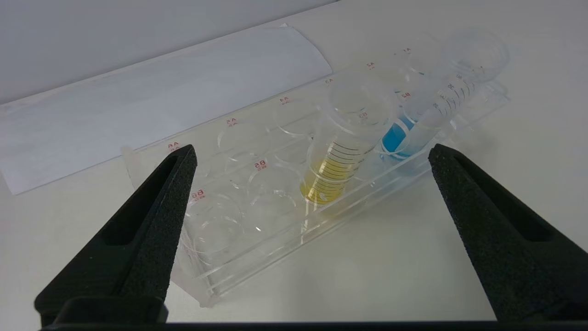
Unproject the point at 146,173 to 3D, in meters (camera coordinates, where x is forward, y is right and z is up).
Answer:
(0.239, -0.117, -0.008)

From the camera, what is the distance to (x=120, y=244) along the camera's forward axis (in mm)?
75

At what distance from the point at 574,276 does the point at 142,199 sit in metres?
0.109

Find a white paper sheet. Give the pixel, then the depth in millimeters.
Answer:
(161, 97), 288 millimeters

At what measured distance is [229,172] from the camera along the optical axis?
243 millimetres

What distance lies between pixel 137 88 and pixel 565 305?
0.328 meters

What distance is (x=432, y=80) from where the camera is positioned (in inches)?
6.58

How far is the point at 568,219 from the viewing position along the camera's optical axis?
23.9 centimetres

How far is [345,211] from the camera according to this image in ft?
0.761

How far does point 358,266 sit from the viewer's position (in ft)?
0.689

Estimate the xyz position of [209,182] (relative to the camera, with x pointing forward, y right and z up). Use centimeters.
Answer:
(23.6, -6.5, -1.5)

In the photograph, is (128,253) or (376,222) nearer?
(128,253)

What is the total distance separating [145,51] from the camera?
0.316 m

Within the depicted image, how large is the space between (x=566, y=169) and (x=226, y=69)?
1.109 feet

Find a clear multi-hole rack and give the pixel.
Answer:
(239, 257)

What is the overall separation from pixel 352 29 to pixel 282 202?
0.255 meters

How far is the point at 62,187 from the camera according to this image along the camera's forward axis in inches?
9.15

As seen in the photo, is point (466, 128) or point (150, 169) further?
point (466, 128)

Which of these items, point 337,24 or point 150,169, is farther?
point 337,24
